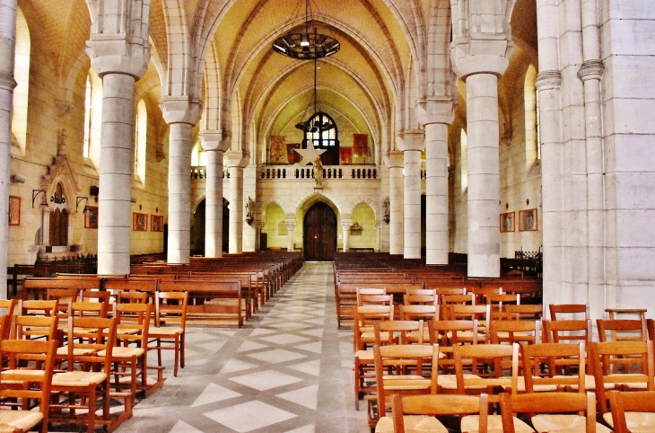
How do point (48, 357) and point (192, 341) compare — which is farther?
point (192, 341)

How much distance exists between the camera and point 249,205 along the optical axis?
94.0 ft

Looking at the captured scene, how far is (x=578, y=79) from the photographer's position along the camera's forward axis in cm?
587

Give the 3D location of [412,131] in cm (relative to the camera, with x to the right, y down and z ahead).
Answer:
(321, -321, 1861)

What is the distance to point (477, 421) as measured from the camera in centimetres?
303

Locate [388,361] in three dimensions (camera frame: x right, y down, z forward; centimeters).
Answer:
(53, 124, 421)

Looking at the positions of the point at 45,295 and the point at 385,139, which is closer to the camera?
the point at 45,295

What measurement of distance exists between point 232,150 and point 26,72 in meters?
9.62

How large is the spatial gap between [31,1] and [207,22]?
559 centimetres

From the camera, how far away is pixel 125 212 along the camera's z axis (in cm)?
991

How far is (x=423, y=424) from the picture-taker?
2879mm

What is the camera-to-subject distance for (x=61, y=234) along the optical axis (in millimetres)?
18094

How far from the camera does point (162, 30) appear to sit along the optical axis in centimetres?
1803

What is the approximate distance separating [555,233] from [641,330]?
176 cm

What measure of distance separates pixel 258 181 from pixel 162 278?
20705 mm

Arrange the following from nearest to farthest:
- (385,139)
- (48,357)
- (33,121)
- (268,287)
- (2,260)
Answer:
1. (48,357)
2. (2,260)
3. (268,287)
4. (33,121)
5. (385,139)

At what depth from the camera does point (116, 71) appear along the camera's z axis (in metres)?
9.86

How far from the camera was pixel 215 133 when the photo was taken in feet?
62.6

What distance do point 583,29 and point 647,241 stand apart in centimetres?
258

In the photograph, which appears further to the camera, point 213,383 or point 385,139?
point 385,139

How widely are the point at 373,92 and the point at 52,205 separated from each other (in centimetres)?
1644

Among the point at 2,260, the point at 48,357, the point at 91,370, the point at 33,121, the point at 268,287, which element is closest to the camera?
the point at 48,357

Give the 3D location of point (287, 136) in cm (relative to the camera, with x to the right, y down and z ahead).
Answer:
(-275, -548, 3388)
